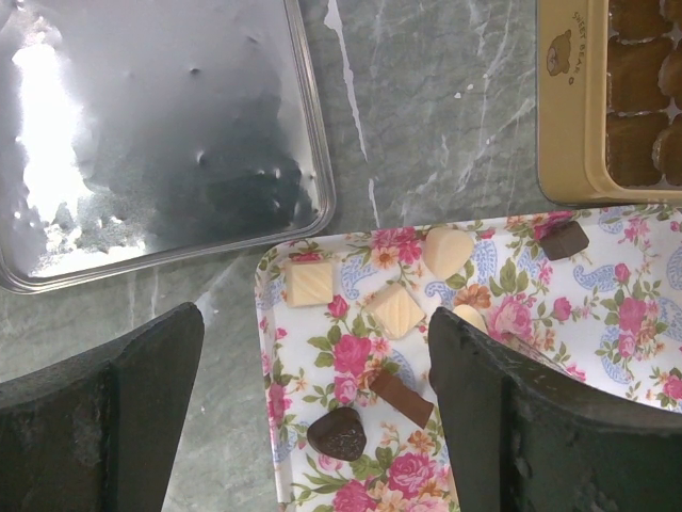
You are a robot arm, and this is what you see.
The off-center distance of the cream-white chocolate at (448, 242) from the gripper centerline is 7cm to the right.
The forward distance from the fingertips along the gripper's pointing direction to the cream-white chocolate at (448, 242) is 10cm.
